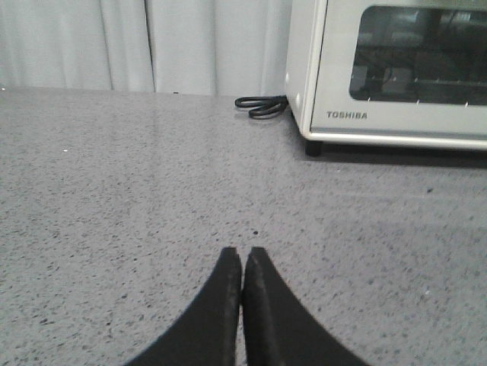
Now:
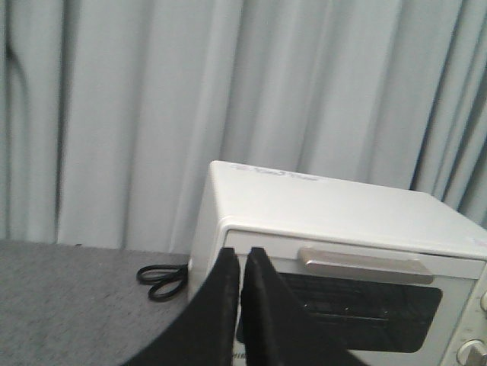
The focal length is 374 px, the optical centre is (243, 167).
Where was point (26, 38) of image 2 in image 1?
out of view
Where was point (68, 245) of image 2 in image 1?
[166, 93]
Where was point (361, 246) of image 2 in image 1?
out of view
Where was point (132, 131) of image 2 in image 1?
out of view
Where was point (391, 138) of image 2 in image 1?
out of view
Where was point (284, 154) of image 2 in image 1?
out of view
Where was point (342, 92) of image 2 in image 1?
out of view
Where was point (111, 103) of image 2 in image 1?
out of view
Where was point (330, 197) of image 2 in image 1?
out of view
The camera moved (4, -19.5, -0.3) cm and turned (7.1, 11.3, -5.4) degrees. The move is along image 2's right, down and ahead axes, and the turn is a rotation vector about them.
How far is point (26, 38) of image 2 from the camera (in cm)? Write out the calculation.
In image 1: out of view, so can't triangulate
Estimated depth ≈ 54.5 cm
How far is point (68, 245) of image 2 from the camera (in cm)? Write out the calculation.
In image 1: (166, 93)
Lens distortion: small
With the camera's turn undone = (166, 93) rotated by (-7.1, -11.3, 5.4) degrees = (93, 127)
Disparity in y = 127 - 245 = -118 px
Pixels from centre = 127 - 167 = -40 px
Depth = (focal length · move down - pixels from centre · move ahead) / disparity = (374 · (-19.5) - (-40) · (-0.3)) / (-118) = (-7293 - 12) / (-118) = -7305 / (-118) = 61.9 cm
